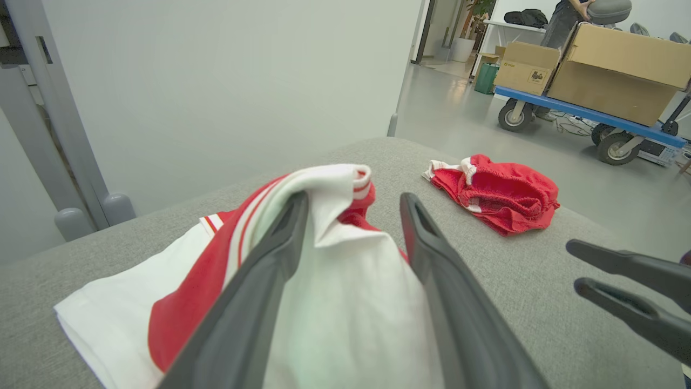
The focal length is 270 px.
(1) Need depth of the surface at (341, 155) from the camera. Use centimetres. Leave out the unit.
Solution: 46.7
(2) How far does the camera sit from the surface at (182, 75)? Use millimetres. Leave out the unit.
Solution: 458
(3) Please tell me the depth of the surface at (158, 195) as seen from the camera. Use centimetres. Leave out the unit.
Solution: 52.0
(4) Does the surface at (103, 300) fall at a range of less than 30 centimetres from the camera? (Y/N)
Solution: Y
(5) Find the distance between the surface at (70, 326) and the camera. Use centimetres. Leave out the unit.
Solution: 16.4
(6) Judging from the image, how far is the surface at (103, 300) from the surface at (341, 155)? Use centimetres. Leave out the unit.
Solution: 35.9
